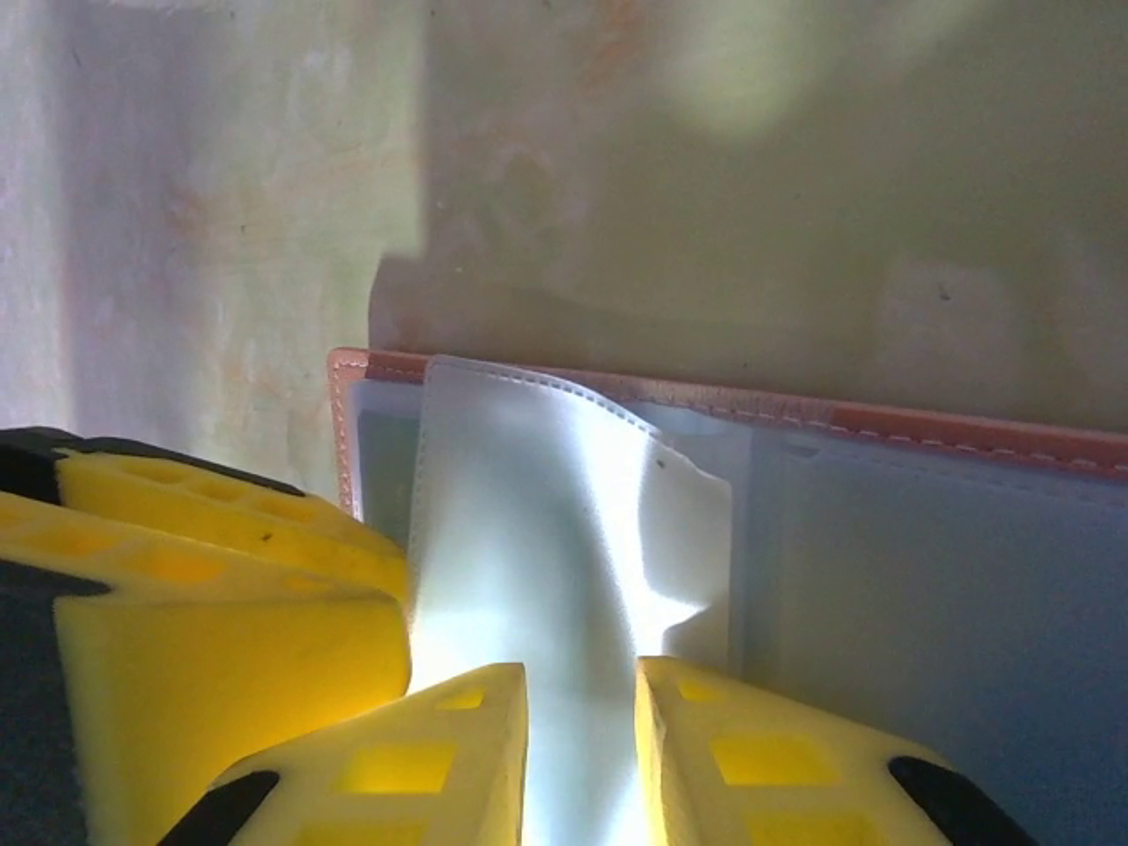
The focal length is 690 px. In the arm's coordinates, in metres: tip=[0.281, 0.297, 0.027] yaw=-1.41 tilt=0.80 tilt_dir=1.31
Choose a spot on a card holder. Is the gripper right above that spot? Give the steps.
Card holder: pixel (952, 601)
Going straight down, the gripper lands at: (620, 670)
Offset right in the image: about 0.042 m
Offset up in the image: about 0.020 m
Image right, in the arm's axes = (cos(yaw), sin(yaw)) = (cos(-1.41), sin(-1.41)) = (0.160, -0.987)
Image up, in the arm's axes = (-sin(yaw), cos(yaw)) = (0.987, 0.160)
Move = offset right * image right + offset up * image up = 0.042 * (0.160, -0.987) + 0.020 * (0.987, 0.160) = (0.026, -0.038) m
Goal = tip + move = (0.281, 0.297) + (0.026, -0.038) = (0.307, 0.259) m
Distance to move = sqrt(0.026^2 + (-0.038)^2) = 0.046 m
Lined up (within 0.02 m)? 0.046 >= 0.02, so no
